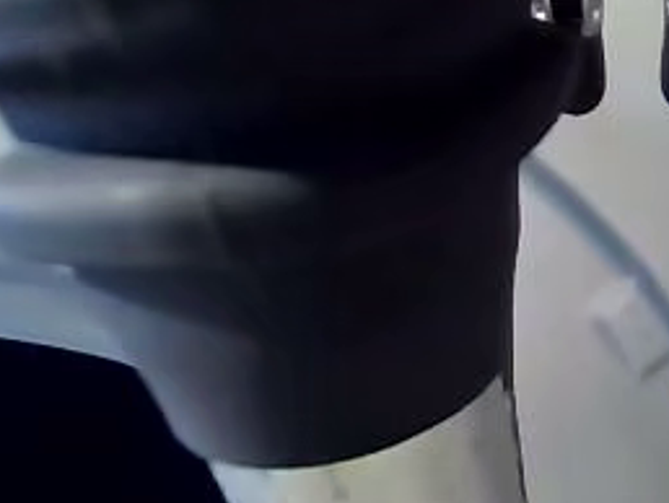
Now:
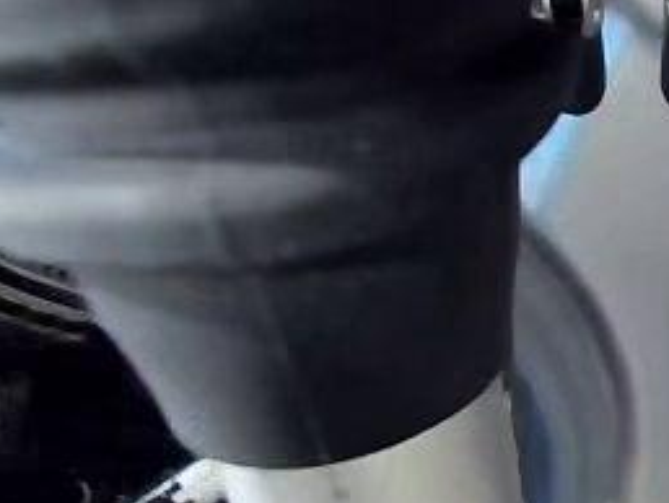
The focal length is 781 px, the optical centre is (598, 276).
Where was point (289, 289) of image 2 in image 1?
on the gripper
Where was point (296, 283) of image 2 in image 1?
on the gripper
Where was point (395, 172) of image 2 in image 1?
on the gripper
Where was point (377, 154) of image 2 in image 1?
on the gripper
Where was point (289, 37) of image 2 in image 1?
on the gripper
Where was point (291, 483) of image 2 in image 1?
on the gripper
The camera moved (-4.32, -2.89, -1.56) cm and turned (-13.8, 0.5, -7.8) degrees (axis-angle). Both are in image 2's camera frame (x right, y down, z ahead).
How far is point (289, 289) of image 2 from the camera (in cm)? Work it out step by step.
Match in image 1: it moves with the camera, so can't triangulate
Depth: about 6.4 cm
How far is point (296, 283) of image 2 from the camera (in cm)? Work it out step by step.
Match in image 1: it moves with the camera, so can't triangulate
Depth: about 6.4 cm
